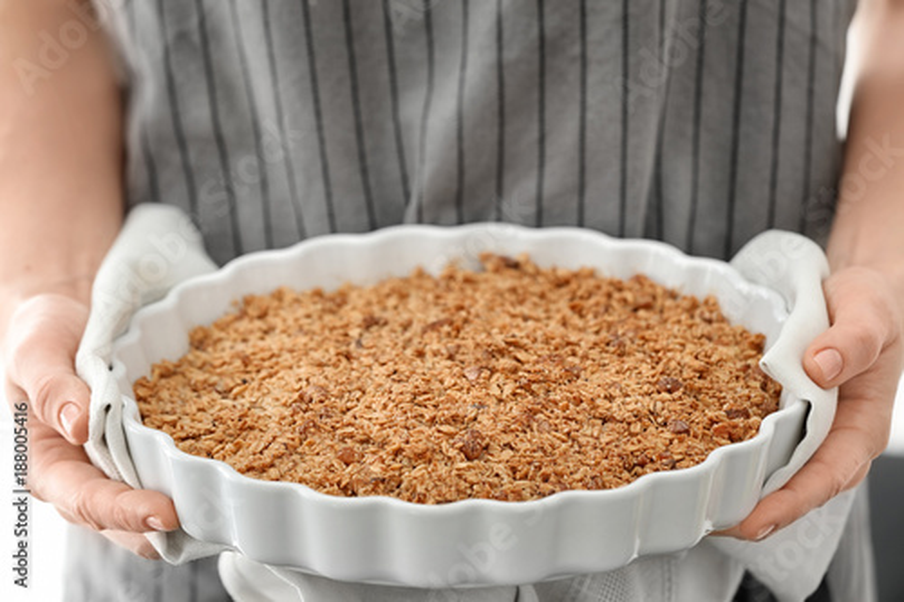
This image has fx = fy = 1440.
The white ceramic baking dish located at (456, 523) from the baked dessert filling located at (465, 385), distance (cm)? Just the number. 9.1
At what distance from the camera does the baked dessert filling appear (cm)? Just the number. 60.6
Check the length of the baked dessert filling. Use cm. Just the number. 27.0
